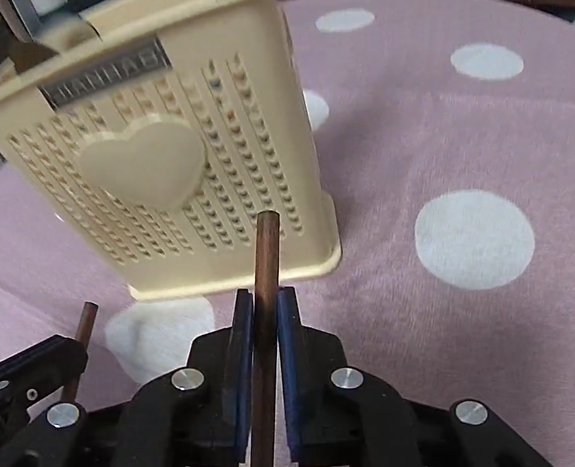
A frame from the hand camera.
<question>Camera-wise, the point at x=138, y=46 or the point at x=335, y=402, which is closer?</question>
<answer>point at x=335, y=402</answer>
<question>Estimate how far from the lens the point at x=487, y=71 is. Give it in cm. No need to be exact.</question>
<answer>30</answer>
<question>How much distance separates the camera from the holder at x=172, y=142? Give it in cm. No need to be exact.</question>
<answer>15</answer>
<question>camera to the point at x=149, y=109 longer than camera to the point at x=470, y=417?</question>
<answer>yes</answer>
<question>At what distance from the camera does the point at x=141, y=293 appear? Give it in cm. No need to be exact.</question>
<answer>24</answer>
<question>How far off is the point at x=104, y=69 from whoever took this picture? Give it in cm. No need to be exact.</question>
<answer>12</answer>
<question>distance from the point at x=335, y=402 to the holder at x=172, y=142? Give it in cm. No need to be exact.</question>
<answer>11</answer>
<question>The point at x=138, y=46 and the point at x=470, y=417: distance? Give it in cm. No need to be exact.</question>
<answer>14</answer>
